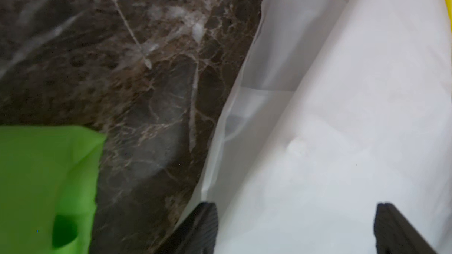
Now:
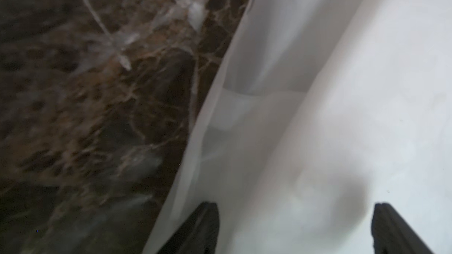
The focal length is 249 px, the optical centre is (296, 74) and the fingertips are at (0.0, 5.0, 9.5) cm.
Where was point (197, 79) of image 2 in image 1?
[197, 77]
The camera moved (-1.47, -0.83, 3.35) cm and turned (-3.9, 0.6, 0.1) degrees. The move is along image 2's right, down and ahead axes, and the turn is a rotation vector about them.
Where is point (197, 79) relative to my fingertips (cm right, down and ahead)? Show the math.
Same point in image 1: (197, 77)
Lens distortion: small
Without the rotation = (197, 77) rotated by (3.9, -0.6, -0.1) degrees = (194, 60)
Shift in y = 60 - 79 = -19 px
Pixels from centre = 60 - 74 = -14 px
Depth = (focal length * move down - pixels from centre * move ahead) / shift = (249 * (-0.83) - (-14) * 3.35) / (-19) = (-206.67 - (-46.9)) / (-19) = -159.77 / (-19) = 8.4 cm
Right of the camera = (x - centre x) * depth / focal length = (197 - 296) * 8.4 / 249 = -3.3 cm
Down from the camera = (y - centre y) * depth / focal length = (79 - 74) * 8.4 / 249 = 0.2 cm
From the fingertips = (right, down, depth) - fingertips = (-3.3, 0.2, 8.4) - (0.0, 5.0, 9.5) = (-3.3, -4.8, -1.1) cm
If I closed now, would that point be between the fingertips? no
